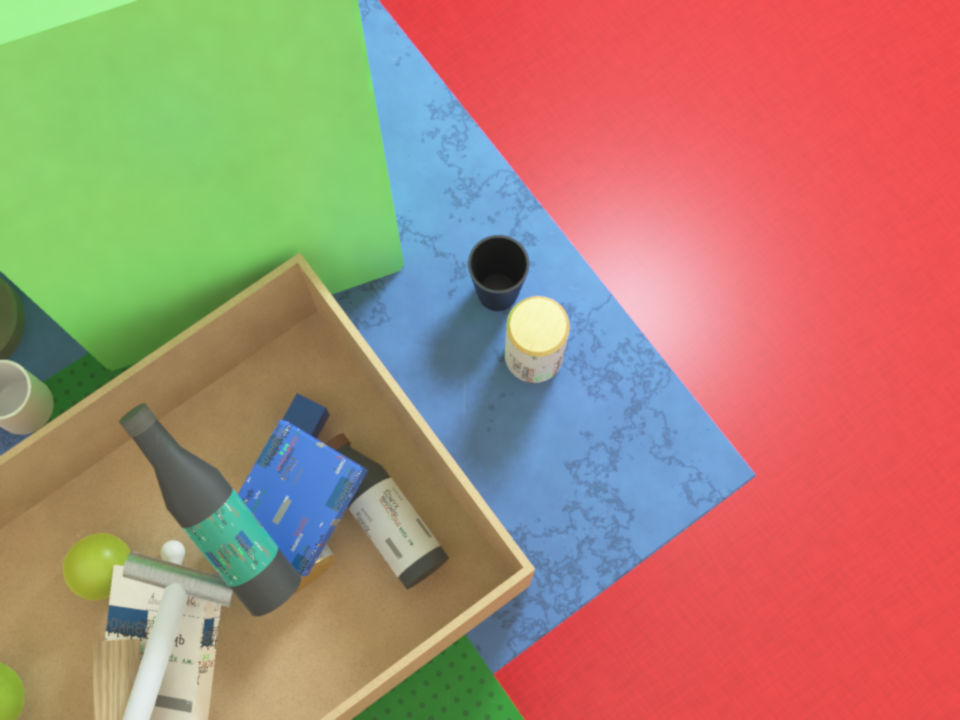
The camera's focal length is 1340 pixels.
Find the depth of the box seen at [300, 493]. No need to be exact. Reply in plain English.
About 1.4 m from the camera.
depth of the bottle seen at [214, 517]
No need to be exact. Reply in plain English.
Around 1.2 m.
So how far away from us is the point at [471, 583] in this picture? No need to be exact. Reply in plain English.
Its depth is about 1.4 m.
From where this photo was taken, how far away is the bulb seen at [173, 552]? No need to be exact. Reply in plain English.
1.4 m, roughly.
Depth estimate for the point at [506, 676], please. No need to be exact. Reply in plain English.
2.0 m from the camera.
